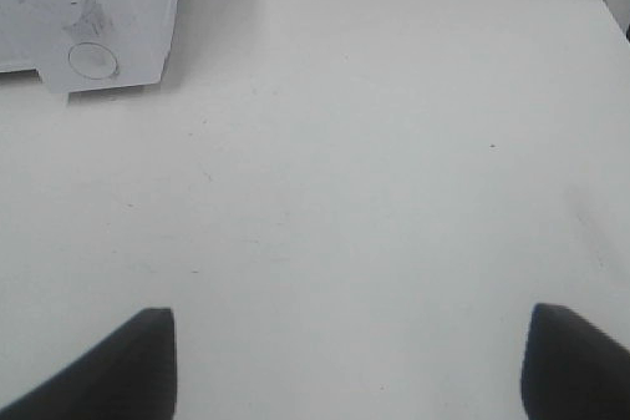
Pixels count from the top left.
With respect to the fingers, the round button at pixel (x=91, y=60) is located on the left.
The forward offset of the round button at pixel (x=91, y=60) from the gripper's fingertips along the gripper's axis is 39.9 centimeters.
